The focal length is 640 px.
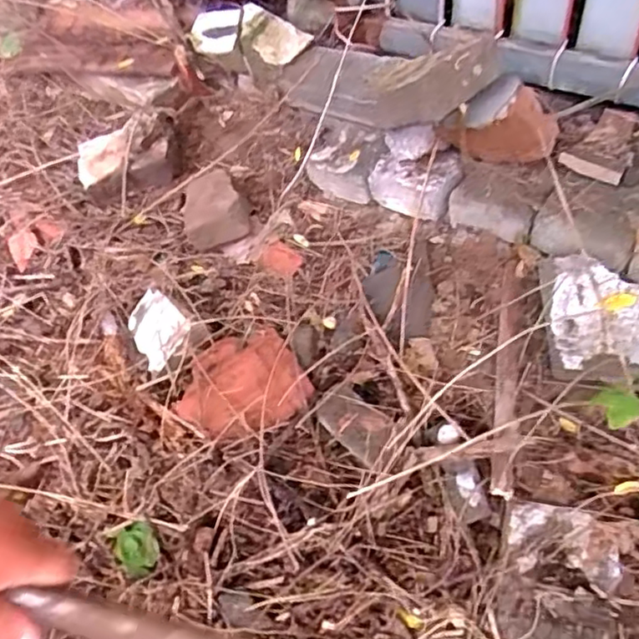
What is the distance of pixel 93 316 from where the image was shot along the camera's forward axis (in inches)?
38.80

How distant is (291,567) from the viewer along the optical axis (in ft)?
2.411

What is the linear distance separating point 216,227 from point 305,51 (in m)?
0.372

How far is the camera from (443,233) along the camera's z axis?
902 millimetres

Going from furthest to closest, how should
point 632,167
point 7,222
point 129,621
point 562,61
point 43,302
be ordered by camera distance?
point 7,222 > point 43,302 > point 562,61 > point 632,167 > point 129,621

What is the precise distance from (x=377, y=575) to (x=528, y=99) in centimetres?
59.0

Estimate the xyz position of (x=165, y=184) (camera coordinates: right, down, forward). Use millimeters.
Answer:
(-263, -232, 1076)

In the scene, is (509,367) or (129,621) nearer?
(129,621)

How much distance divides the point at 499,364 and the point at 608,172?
0.279 metres

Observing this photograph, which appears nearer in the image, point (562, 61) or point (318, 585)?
point (318, 585)

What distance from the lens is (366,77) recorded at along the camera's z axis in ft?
3.187

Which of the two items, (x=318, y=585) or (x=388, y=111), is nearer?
(x=318, y=585)

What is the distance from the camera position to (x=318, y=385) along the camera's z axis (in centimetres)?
85.9

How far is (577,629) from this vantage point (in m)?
0.646

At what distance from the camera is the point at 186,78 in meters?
1.162

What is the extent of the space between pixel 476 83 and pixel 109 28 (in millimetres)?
847

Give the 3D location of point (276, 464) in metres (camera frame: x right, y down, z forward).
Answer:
(-0.056, 0.189, 0.834)

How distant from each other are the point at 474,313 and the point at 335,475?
0.277m

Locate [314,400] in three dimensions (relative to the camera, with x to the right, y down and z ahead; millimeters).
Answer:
(-7, 104, 828)

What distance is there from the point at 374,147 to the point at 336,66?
0.171 m

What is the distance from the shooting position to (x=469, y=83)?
2.418ft

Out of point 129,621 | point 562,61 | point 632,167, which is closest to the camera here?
point 129,621

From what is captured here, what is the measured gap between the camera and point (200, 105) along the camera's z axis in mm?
1176
